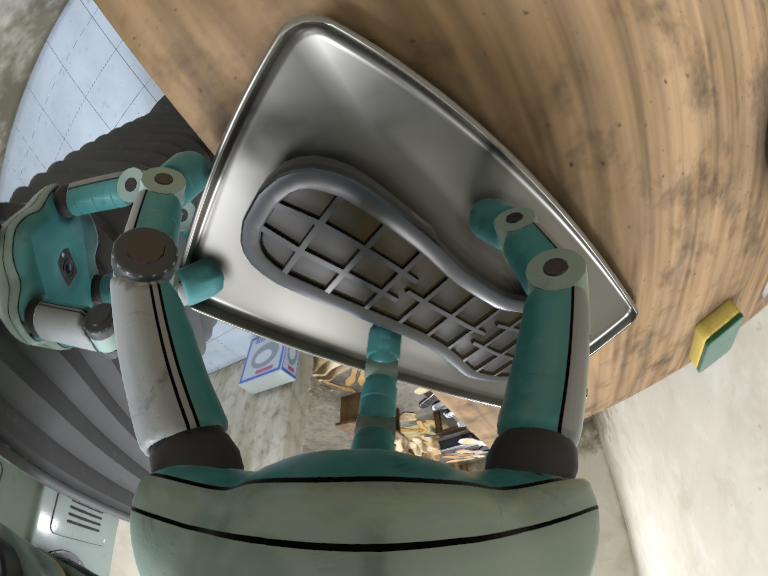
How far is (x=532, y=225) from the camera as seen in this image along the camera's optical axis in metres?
0.10

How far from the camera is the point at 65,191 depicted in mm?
101

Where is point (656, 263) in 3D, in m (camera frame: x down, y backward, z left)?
(-0.018, -0.176, -0.205)

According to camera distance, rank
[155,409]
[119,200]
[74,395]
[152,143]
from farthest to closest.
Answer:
[152,143] > [74,395] > [119,200] > [155,409]

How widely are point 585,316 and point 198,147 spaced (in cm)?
52.7

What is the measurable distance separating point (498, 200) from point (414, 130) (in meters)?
0.04

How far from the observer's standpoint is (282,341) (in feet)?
0.56

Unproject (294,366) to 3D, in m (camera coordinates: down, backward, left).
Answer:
(0.350, -1.345, 0.399)

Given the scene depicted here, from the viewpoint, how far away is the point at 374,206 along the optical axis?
11.0cm

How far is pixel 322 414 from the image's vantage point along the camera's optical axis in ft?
7.04

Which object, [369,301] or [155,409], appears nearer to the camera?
[155,409]

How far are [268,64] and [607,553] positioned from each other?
3.68m

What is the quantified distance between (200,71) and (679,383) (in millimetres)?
1362

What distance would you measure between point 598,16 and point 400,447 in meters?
2.79

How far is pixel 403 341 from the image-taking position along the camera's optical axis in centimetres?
19.4

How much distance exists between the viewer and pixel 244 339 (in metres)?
1.57

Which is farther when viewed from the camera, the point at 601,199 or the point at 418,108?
the point at 601,199

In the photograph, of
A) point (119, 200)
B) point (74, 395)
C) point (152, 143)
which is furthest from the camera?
point (152, 143)

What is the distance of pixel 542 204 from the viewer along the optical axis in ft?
0.44

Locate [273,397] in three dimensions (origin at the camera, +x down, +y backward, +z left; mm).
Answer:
(497, -1323, 502)

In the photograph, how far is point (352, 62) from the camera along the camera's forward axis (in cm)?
8.9

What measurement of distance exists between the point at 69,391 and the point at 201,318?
0.35 m
